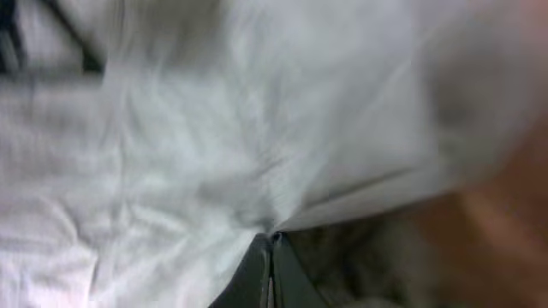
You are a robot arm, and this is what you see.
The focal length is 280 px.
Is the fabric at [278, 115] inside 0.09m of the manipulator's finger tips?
no
